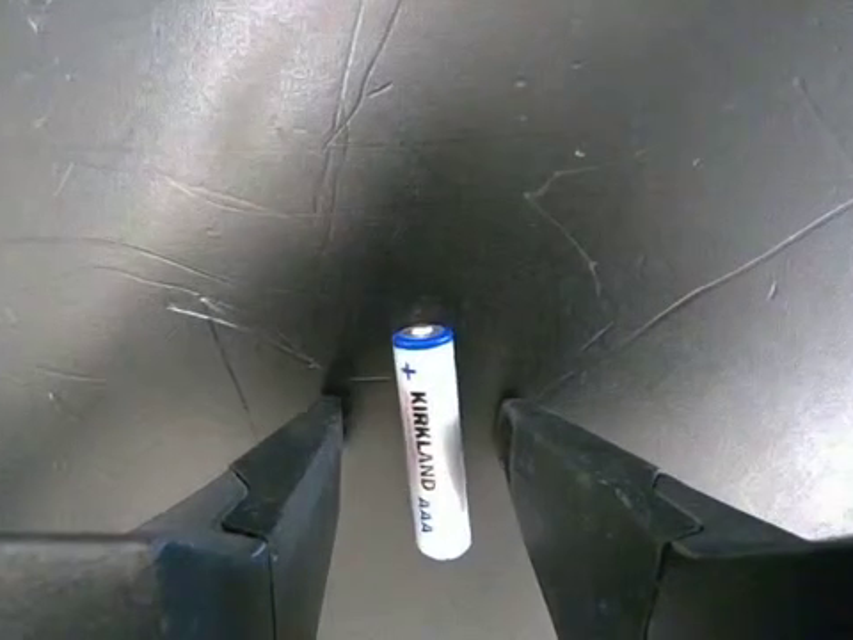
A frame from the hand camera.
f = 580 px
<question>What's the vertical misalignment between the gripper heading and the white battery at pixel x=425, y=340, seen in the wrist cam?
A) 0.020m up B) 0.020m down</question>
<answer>A</answer>
